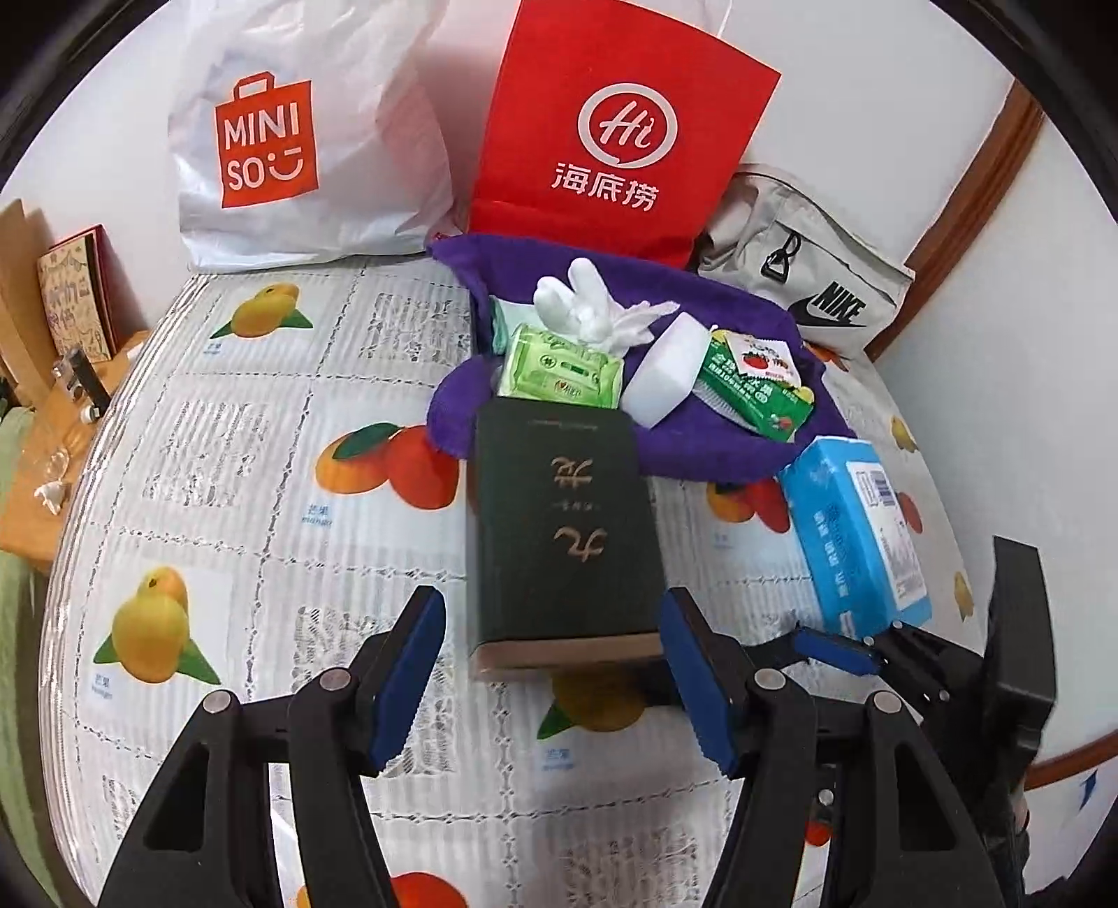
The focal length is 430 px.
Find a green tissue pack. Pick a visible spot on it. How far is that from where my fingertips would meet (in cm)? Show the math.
Where the fingertips would meet: at (550, 597), depth ≈ 13.1 cm
Green tissue pack: at (559, 367), depth ≈ 24.1 cm
Forward = object depth − fingertip depth = 24.1 − 13.1 = 11.0 cm
Right of the fingertips ≈ 0.5 cm
Down from the fingertips ≈ -10.2 cm
Distance = √(forward² + right² + down²) = √(11.0² + 0.5² + (-10.2)²) = 15.0 cm
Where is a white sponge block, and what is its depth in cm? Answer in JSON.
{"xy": [666, 377], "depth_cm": 25.0}
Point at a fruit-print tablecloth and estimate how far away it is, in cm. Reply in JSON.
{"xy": [244, 489], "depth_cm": 19.5}
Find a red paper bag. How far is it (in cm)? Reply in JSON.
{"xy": [615, 133], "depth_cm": 26.8}
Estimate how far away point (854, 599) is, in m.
0.231
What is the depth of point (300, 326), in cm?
25.9
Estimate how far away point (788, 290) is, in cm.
39.7
